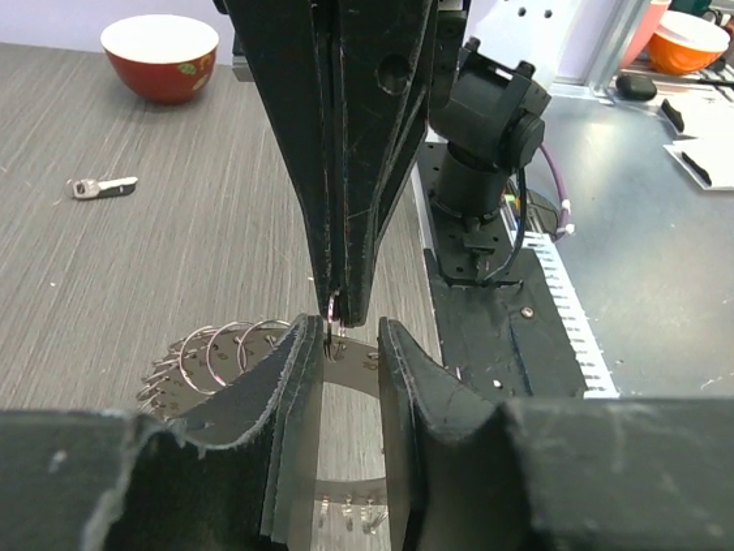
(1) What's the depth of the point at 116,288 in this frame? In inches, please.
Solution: roughly 14.9 inches
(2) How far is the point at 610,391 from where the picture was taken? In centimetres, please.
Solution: roughly 37.5 centimetres
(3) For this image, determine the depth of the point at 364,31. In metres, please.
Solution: roughly 0.113 metres
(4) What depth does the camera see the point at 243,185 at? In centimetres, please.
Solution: roughly 47.9 centimetres
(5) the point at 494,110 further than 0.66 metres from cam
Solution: no
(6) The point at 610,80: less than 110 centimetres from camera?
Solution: yes
